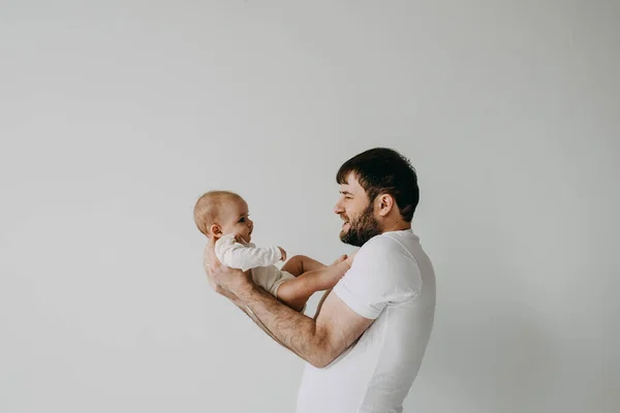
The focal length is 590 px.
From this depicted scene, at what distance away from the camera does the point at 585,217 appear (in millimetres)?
2430

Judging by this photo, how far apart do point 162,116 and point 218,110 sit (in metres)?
0.24

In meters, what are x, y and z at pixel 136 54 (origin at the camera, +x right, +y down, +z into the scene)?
(-0.74, -0.65, 2.51)

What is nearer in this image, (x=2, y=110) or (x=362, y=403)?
(x=362, y=403)

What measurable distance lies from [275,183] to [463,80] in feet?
2.96

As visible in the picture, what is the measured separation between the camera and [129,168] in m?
2.48

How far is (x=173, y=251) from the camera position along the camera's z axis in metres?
2.45

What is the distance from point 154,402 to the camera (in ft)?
7.98

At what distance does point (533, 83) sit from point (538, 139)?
0.79 ft

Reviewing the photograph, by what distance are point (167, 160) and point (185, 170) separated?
9 centimetres

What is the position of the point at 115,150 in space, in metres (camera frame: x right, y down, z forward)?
(-0.82, -0.24, 2.48)

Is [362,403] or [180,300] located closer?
[362,403]

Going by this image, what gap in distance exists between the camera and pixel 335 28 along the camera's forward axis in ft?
8.25

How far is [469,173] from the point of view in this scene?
2432mm

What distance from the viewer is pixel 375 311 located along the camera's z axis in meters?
1.54

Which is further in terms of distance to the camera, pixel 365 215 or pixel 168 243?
pixel 168 243

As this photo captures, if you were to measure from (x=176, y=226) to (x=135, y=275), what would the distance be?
0.85 ft

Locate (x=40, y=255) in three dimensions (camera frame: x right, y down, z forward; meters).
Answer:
(-1.12, 0.20, 2.45)

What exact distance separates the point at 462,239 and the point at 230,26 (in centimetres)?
132

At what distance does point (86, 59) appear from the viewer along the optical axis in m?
2.51

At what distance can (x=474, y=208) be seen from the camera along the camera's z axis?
2418 millimetres
